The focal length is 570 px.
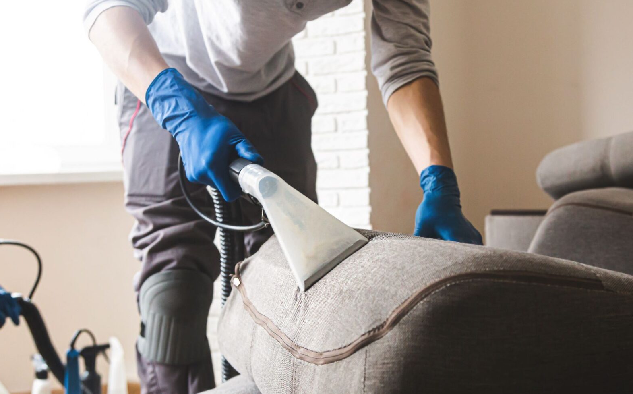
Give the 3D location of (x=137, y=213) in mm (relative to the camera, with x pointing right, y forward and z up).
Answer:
(-352, 1133, -32)

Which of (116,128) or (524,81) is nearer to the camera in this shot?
(116,128)

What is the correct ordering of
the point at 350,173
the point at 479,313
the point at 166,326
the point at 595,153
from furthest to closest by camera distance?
1. the point at 350,173
2. the point at 595,153
3. the point at 166,326
4. the point at 479,313

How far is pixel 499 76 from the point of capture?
11.0 ft

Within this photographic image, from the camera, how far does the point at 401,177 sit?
2.49 m

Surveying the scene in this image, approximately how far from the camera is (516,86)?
3335mm

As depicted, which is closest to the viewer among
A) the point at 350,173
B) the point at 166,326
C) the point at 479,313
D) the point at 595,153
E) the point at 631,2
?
the point at 479,313

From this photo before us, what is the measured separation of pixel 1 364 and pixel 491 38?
304 cm

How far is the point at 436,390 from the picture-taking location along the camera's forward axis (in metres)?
0.37

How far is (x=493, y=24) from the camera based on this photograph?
3339 mm

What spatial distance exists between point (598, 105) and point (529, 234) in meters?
1.85

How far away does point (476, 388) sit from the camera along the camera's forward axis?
0.37 metres

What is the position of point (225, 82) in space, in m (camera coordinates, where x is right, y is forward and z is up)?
(-0.18, 1.16, 0.23)

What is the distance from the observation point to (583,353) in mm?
372

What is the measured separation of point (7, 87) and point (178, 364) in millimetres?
2035

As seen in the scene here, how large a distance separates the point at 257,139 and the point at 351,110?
124 cm

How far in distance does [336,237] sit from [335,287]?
11 centimetres

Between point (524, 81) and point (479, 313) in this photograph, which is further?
point (524, 81)

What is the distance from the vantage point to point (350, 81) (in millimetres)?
2370

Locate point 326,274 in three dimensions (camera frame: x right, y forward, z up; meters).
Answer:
(0.01, 0.51, -0.07)

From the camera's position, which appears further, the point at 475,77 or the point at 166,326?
the point at 475,77

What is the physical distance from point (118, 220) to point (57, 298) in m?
0.44

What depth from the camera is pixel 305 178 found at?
4.11 ft
